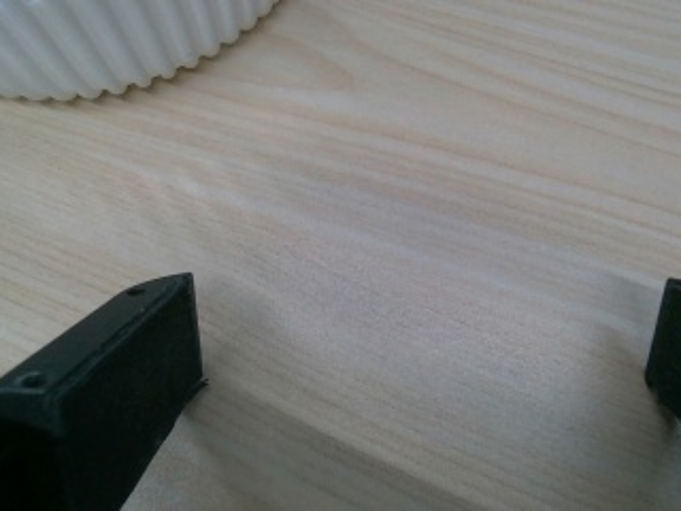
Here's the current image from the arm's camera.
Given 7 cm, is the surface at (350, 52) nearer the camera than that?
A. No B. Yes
A
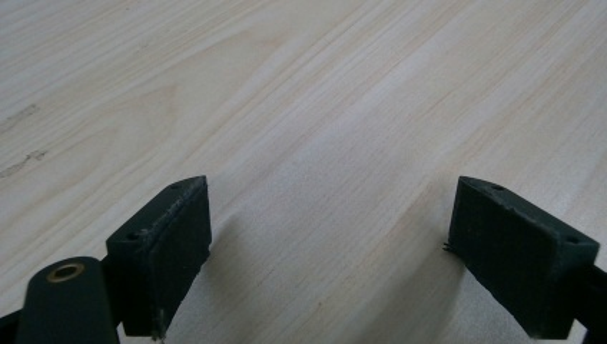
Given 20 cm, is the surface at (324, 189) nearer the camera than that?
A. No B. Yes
B
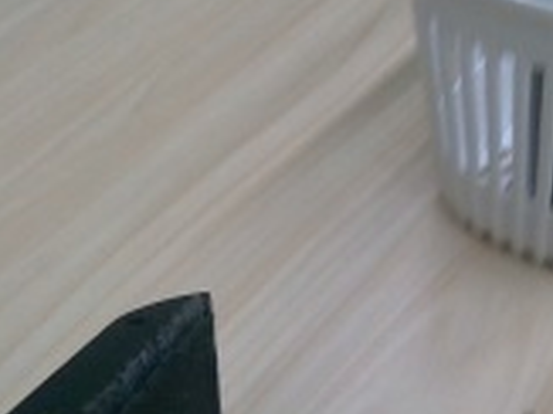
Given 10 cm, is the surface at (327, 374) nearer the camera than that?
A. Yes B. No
B
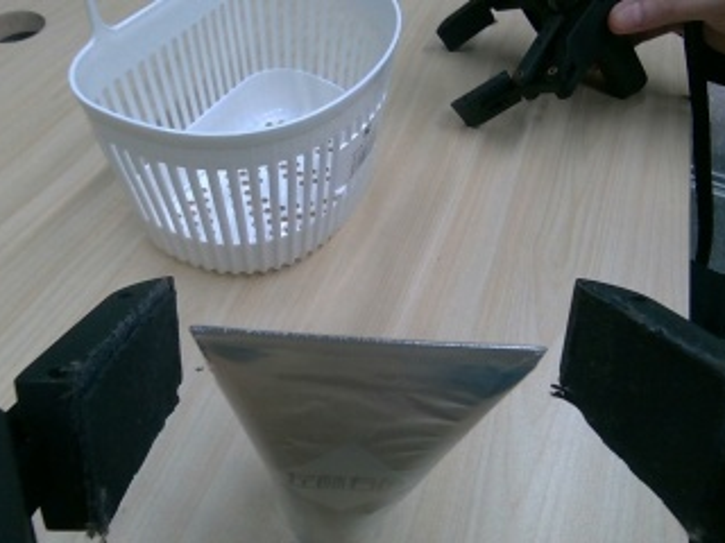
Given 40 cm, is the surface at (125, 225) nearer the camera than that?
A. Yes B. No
A
